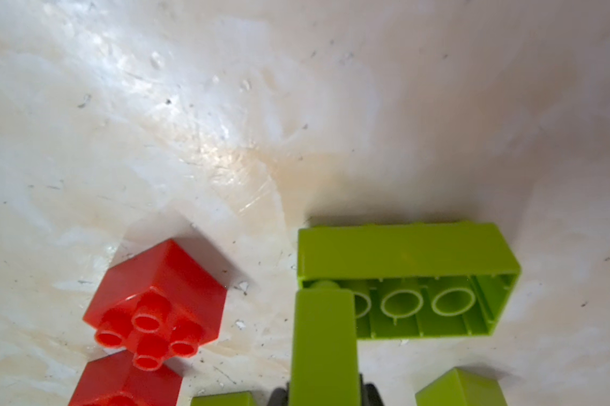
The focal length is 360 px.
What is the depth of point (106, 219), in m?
0.12
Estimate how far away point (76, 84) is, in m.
0.09
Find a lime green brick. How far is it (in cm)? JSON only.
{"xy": [323, 338], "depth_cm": 8.5}
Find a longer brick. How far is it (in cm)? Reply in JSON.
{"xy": [407, 254], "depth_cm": 10.4}
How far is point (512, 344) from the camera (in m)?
0.17
